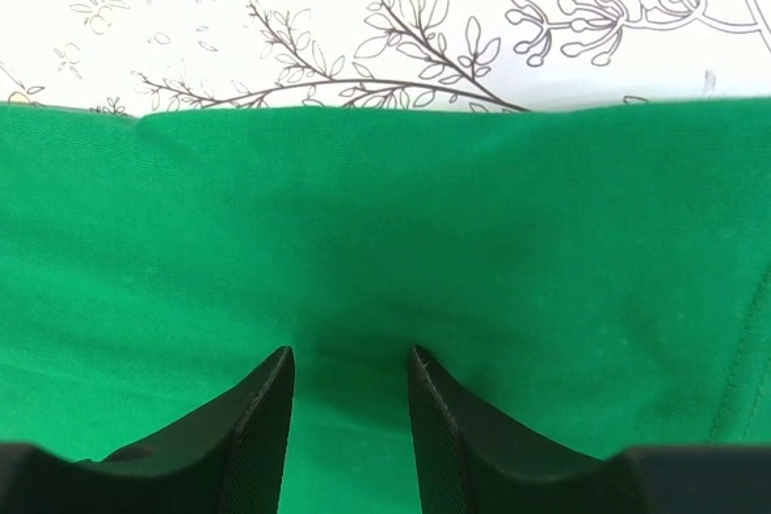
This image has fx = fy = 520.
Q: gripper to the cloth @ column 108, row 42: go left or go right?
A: left
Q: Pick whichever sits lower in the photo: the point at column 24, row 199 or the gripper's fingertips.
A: the gripper's fingertips
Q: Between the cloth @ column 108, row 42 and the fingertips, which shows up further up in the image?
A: the cloth @ column 108, row 42
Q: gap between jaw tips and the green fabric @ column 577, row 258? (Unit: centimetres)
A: 6.7 centimeters
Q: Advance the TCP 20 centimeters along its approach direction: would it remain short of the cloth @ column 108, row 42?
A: no
